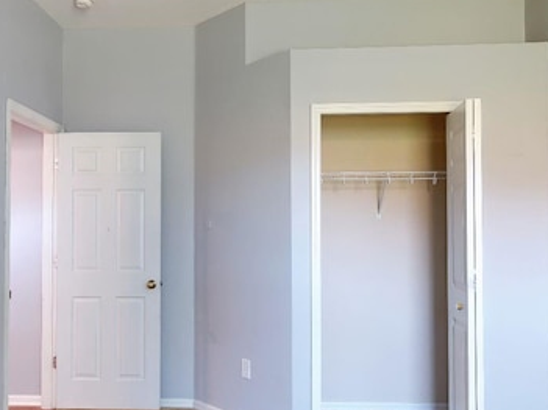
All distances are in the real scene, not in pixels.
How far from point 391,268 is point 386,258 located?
0.09m

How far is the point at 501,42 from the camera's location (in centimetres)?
369

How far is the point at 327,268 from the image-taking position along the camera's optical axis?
157 inches

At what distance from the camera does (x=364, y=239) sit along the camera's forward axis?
4.00 meters

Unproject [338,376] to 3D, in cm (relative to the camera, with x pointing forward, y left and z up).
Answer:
(396, -46, -126)

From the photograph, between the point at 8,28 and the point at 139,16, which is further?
the point at 139,16

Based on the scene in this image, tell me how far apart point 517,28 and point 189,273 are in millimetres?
2816

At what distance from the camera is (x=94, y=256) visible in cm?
388

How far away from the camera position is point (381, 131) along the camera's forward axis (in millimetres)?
3992

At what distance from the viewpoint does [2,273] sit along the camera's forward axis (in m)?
3.07

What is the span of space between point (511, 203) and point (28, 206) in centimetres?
339

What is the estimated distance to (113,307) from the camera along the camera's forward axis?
386cm

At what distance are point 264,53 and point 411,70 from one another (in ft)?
3.22

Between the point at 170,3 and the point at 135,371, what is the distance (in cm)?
264

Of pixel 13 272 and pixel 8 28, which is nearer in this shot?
pixel 8 28

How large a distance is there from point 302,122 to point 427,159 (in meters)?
1.18

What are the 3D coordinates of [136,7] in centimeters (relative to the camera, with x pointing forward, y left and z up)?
(371, 97, 138)

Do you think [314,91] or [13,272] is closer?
[314,91]

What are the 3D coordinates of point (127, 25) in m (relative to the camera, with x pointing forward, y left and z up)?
(4.03, 1.12, 1.36)

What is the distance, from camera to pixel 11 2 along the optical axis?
128 inches

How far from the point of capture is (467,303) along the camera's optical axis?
9.54ft
